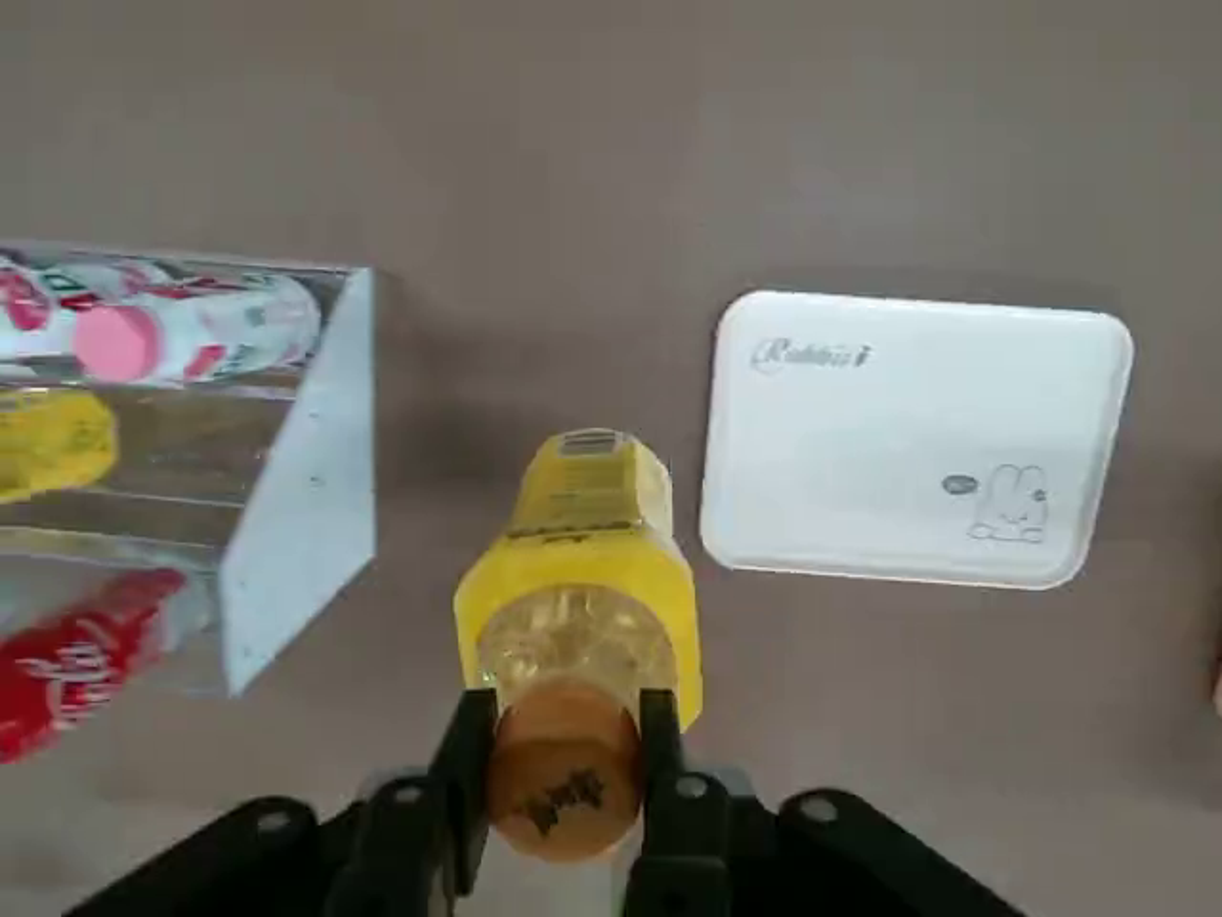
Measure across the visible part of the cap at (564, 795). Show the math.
Actual size ≈ 3.2 cm
Edges: (564, 679), (564, 860)
Apparent size = 860 − 679 = 181 px
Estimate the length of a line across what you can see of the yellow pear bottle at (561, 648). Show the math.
Actual size ≈ 5.8 cm
Edges: (462, 666), (695, 624)
Apparent size = √((695 − 462)² + (666 − 624)²) = 237 px
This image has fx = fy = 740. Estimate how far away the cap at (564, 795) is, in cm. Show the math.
Depth = focal length × actual size ÷ apparent size = 740 × 3.2 ÷ 181 = 13.1 cm
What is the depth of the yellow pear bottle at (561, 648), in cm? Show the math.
Depth = focal length × actual size ÷ apparent size = 740 × 5.8 ÷ 237 = 18.1 cm
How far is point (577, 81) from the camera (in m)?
0.525
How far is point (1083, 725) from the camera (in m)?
0.625
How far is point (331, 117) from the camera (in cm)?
54.0
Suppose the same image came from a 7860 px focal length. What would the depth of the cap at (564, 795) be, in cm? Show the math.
Depth = focal length × actual size ÷ apparent size = 7860 × 3.2 ÷ 181 = 139.0 cm
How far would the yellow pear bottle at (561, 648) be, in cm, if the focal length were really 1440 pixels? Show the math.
Depth = focal length × actual size ÷ apparent size = 1440 × 5.8 ÷ 237 = 35.2 cm
